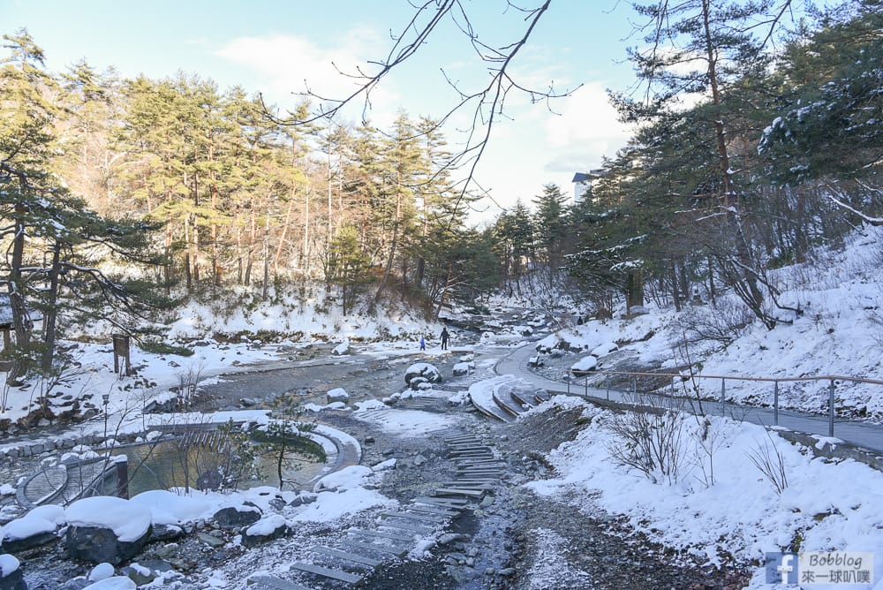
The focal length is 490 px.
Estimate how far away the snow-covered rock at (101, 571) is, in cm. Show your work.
Edge pixels: (87, 577), (114, 568)
True span ≈ 32.9 cm
Span in the image = √((114 - 87)² + (577 - 568)²) = 28 px
Distance from the camera = focal length · true span / span in the image = 490 · 32.9 / 28 = 575.8 cm
